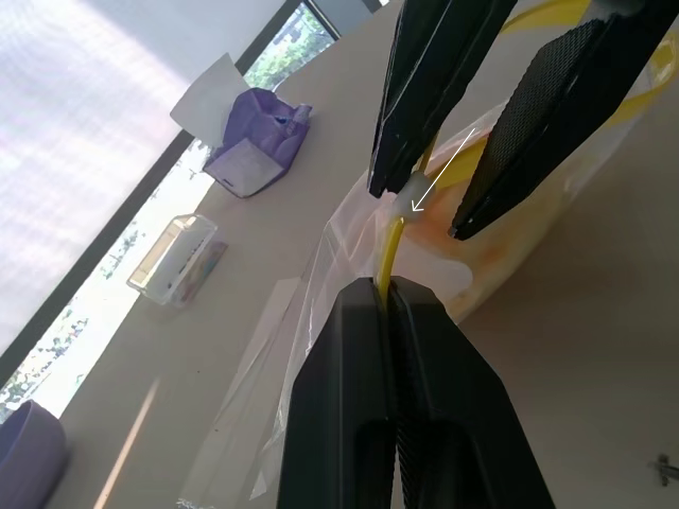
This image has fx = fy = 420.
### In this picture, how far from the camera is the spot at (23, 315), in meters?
0.708 meters

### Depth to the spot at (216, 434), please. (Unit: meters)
0.268 meters

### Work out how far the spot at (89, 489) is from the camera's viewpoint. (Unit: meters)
0.356 meters

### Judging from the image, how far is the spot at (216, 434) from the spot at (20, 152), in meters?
0.695 meters

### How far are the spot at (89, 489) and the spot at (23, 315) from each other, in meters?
0.491 meters

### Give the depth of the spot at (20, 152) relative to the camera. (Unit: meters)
0.698 meters

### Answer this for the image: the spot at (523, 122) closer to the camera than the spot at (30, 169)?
yes

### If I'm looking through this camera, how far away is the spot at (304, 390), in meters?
0.067 meters

